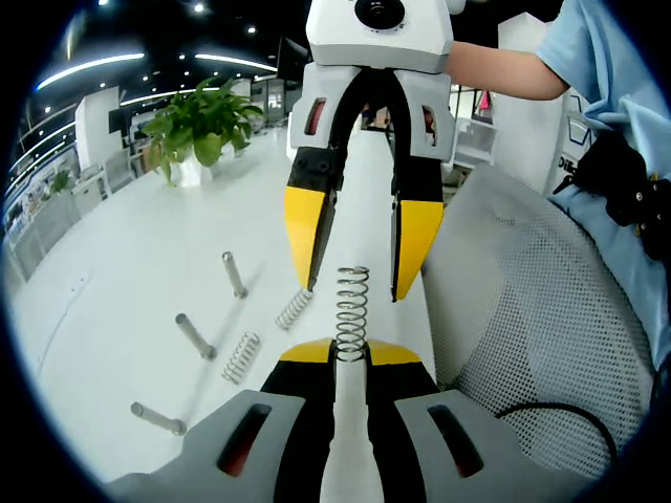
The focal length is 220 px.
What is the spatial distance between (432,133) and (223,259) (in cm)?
20.3

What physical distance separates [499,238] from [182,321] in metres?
0.305

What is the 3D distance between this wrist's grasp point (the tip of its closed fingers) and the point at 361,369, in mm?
73

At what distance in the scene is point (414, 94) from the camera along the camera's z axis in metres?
0.093

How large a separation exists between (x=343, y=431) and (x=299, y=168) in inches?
7.05

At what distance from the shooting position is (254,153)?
820 millimetres

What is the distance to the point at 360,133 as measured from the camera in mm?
1325

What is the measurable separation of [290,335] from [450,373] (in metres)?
0.162

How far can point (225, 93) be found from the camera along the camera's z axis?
0.410m

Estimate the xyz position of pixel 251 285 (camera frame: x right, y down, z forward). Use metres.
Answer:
(-0.109, 0.049, 0.242)

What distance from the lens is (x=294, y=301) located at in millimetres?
215

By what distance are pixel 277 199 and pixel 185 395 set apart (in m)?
0.387

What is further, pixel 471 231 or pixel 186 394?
pixel 471 231

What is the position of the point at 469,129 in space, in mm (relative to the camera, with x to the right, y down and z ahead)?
(1235, -1137, 1732)

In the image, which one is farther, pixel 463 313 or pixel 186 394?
pixel 463 313

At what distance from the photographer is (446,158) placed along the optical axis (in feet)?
0.309

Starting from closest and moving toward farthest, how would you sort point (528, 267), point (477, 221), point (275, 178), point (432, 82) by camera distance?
point (432, 82), point (528, 267), point (477, 221), point (275, 178)

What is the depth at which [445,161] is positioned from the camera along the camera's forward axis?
94 millimetres

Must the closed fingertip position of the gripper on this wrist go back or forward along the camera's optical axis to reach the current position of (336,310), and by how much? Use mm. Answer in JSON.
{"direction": "forward", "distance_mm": 106}

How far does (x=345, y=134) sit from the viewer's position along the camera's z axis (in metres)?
0.108

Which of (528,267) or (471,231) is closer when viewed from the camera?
(528,267)

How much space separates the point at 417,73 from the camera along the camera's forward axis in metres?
0.091

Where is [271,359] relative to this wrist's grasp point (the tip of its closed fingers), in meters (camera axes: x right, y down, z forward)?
(-0.068, 0.044, 0.055)

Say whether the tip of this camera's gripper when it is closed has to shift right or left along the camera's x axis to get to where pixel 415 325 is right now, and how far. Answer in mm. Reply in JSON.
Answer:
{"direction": "right", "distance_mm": 69}

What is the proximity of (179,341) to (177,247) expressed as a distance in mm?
188

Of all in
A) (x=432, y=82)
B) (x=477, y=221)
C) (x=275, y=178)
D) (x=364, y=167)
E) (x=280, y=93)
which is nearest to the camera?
(x=432, y=82)

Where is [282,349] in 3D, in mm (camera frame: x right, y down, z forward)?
(-56, 96, 180)
